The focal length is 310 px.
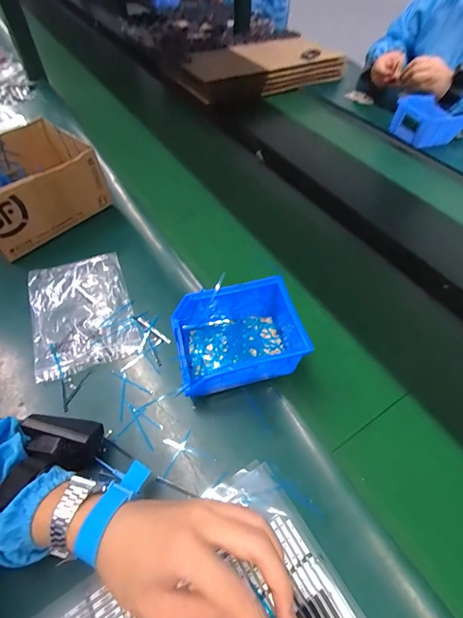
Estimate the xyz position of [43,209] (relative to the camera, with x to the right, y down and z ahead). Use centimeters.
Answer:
(-29.3, -15.3, 48.7)

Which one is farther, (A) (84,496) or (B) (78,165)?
(B) (78,165)

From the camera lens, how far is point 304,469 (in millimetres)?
311

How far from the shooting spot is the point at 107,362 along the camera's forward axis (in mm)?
389

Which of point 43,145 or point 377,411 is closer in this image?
point 377,411

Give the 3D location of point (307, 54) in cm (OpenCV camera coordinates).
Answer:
(23.4, -77.4, 97.8)

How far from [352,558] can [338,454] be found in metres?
0.09

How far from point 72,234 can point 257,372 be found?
423 millimetres

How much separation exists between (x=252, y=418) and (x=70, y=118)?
3.278 feet

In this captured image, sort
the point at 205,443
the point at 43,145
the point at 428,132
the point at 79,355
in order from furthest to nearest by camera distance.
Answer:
the point at 428,132 > the point at 43,145 > the point at 79,355 > the point at 205,443

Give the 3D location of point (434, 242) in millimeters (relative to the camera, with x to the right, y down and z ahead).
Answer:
(642, -207, 986)

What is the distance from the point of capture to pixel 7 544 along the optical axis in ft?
0.77

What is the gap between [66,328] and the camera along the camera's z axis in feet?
1.36

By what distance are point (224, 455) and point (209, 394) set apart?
0.225 ft

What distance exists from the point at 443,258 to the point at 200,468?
1.01 meters

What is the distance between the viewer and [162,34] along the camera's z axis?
1.19 meters

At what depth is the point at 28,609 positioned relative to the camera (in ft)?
0.84

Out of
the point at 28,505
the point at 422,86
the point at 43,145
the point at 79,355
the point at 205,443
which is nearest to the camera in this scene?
the point at 28,505

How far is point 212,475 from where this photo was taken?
312mm

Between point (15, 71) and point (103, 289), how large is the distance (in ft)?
3.19

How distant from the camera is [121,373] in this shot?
37.9cm

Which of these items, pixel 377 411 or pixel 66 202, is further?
pixel 66 202

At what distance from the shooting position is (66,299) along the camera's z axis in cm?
44.7
